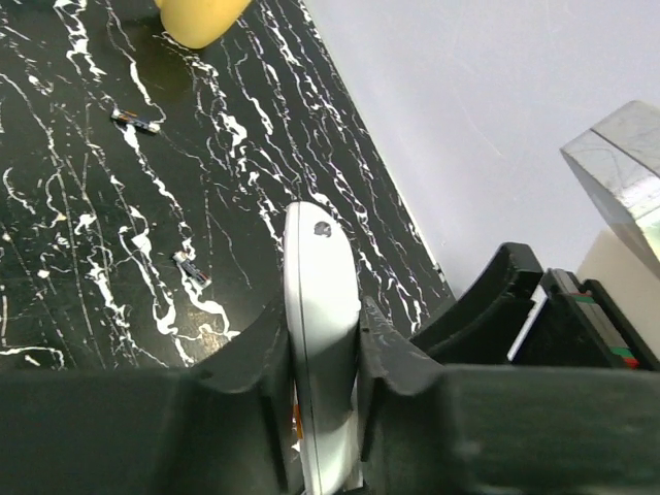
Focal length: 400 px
> what depth is the spot at pixel (x=95, y=377) at
Options: 0.034 meters | 0.019 meters
0.034 meters
> How far is the spot at pixel (x=18, y=321) from where the picture was taken?
Options: 0.138 meters | 0.288 meters
0.288 meters
> What depth does the camera see the spot at pixel (x=107, y=52) at?
Options: 1.244 meters | 0.398 meters | 0.225 meters | 0.704 meters
0.398 meters
> camera to the spot at pixel (x=264, y=386) longer than camera to the spot at pixel (x=292, y=201)?
Options: No | Yes
No
> The spot at pixel (x=431, y=195) is less than 1.4 meters from camera, true?
Options: No | Yes
Yes
> i need the depth for the spot at pixel (x=335, y=453)
Options: 0.130 meters | 0.075 meters
0.130 meters
